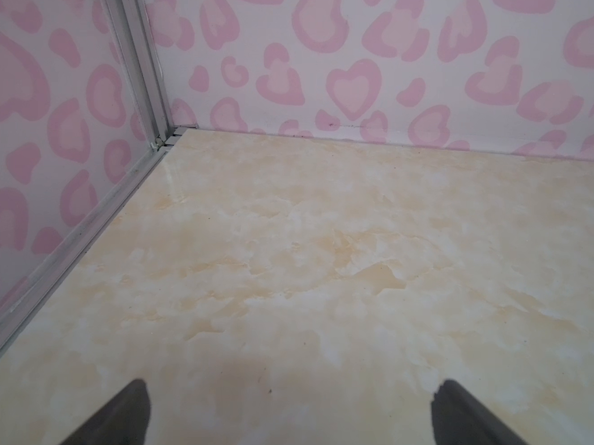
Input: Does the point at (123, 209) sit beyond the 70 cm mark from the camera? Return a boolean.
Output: false
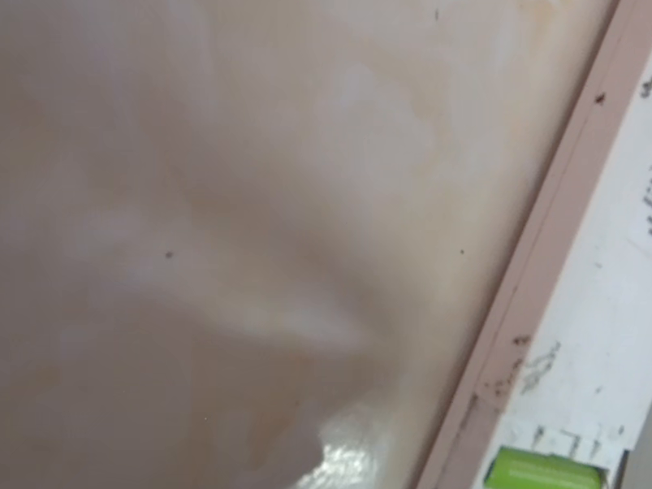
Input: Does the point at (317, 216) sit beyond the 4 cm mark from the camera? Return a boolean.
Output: true
